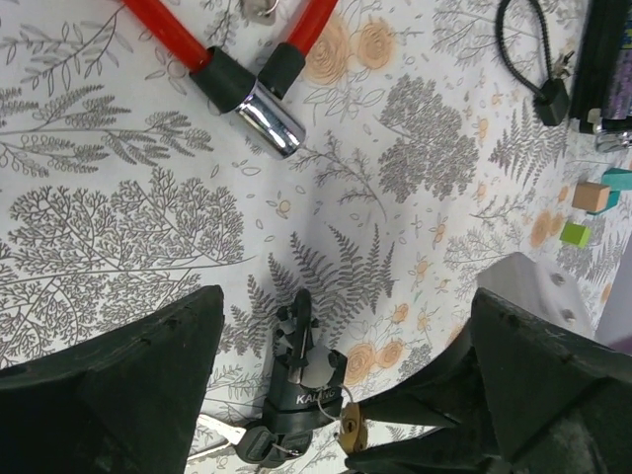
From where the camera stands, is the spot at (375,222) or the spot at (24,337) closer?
the spot at (24,337)
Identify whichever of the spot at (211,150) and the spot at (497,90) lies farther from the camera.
the spot at (497,90)
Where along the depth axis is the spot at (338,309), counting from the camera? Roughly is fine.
0.31 m
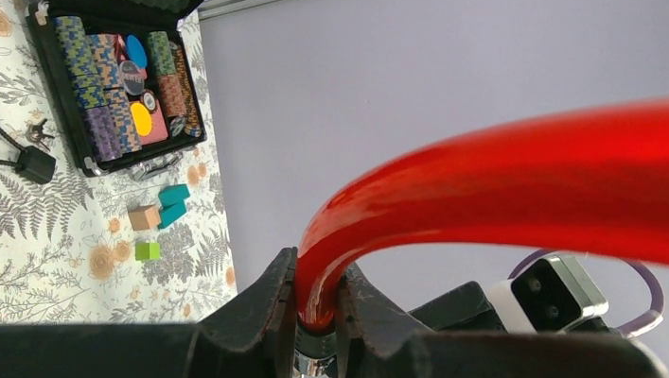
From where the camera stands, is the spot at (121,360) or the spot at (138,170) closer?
the spot at (121,360)
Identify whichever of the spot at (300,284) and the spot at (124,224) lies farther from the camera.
the spot at (124,224)
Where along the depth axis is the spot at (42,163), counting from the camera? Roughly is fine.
0.44 m
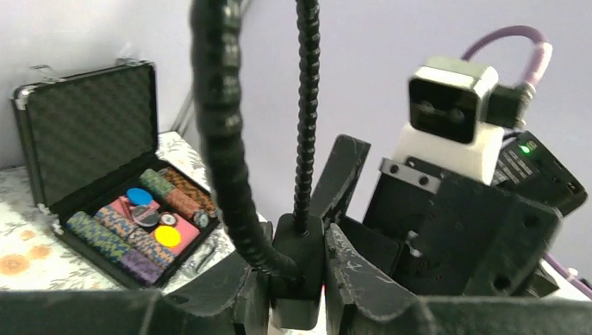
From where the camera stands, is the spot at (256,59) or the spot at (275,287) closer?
the spot at (275,287)
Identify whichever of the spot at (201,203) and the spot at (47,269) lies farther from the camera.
the spot at (201,203)
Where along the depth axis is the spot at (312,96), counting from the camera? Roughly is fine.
0.10 m
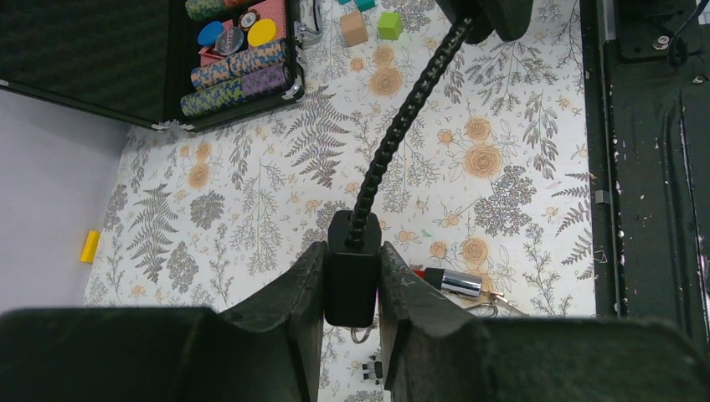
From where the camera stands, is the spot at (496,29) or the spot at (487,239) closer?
the spot at (496,29)
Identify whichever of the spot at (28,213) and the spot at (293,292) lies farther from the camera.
the spot at (28,213)
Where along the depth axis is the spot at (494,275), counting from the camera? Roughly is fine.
0.39 m
